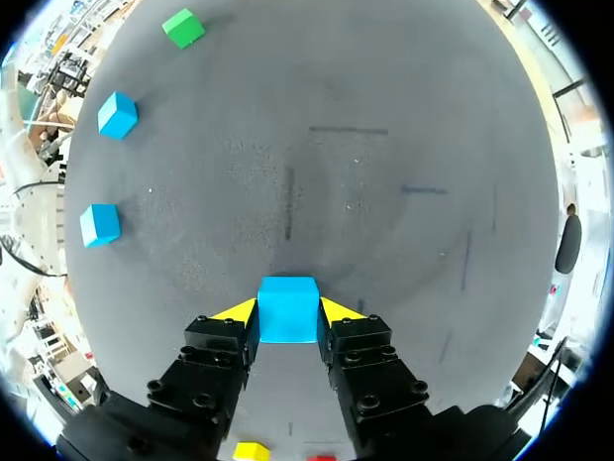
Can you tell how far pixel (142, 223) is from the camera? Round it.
5 in.
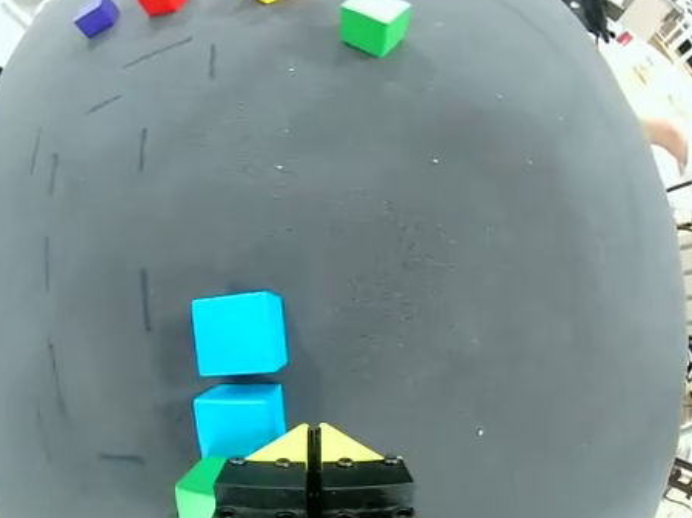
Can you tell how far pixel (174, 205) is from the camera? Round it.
6 in.
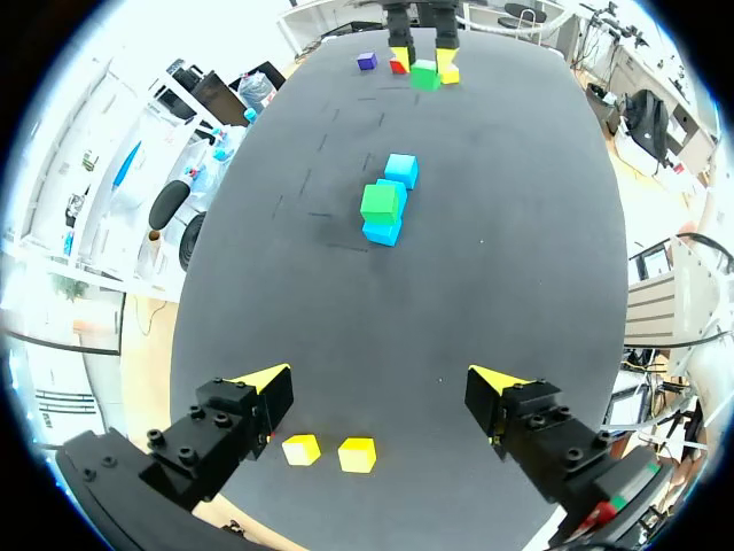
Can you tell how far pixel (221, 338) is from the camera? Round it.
12 in.
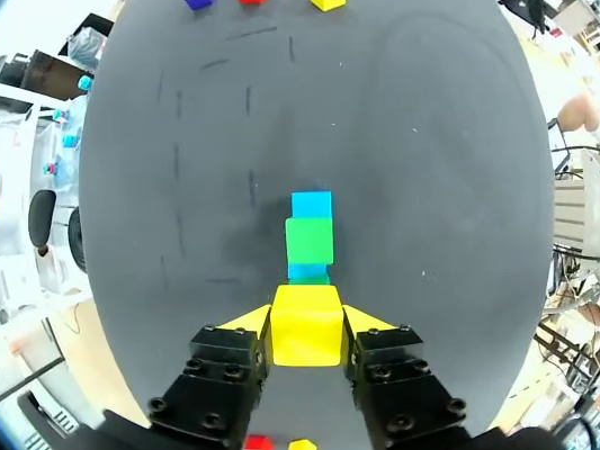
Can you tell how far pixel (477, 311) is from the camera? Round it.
8 in.
